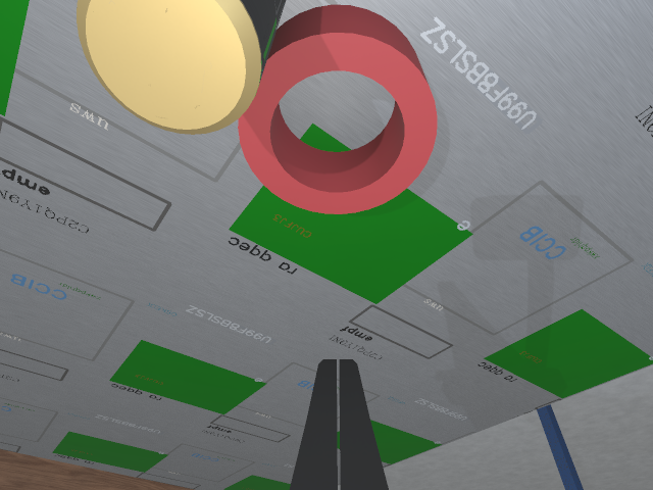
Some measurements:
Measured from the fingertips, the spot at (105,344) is 45.0 cm away.
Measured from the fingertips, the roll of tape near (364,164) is 17.8 cm away.
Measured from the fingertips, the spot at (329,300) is 29.5 cm away.
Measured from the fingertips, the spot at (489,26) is 21.7 cm away.
